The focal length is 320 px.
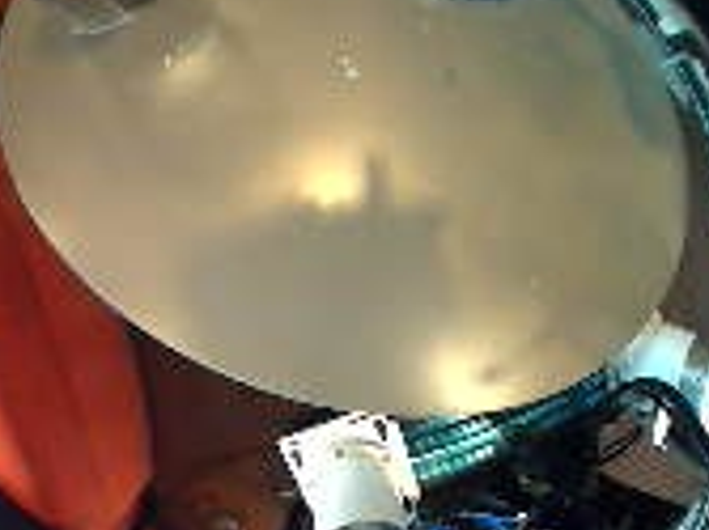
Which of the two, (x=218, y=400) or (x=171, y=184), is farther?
(x=218, y=400)

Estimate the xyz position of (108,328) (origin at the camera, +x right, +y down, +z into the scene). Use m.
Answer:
(-0.733, 0.158, 0.757)

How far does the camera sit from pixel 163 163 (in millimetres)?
241

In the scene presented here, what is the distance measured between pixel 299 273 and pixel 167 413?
99.2 cm

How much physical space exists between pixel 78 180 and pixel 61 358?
1.995 feet

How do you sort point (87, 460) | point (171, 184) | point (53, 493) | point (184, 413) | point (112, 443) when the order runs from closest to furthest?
point (171, 184) → point (53, 493) → point (87, 460) → point (112, 443) → point (184, 413)

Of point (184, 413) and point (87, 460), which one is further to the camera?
point (184, 413)

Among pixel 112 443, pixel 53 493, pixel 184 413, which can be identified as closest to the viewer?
pixel 53 493

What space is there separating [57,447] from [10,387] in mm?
186

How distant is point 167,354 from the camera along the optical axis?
89.3 cm

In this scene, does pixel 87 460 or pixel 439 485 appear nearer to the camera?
pixel 439 485

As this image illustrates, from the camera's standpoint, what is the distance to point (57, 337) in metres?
0.530

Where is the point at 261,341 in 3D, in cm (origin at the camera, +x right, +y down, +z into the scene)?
(-7.6, 6.2, 25.4)

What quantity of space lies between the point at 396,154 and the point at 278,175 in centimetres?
9.6

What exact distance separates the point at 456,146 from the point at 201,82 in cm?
21.5

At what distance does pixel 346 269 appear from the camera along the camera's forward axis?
0.867 feet

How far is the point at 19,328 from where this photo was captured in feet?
1.369

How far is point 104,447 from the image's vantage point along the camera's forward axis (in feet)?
1.831

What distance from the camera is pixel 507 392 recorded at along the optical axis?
0.944 ft

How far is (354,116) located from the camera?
26.5cm

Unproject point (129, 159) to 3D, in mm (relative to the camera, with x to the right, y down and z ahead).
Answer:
(-183, -107, 236)

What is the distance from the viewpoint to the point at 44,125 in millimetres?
219

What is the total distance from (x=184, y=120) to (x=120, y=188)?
0.082m
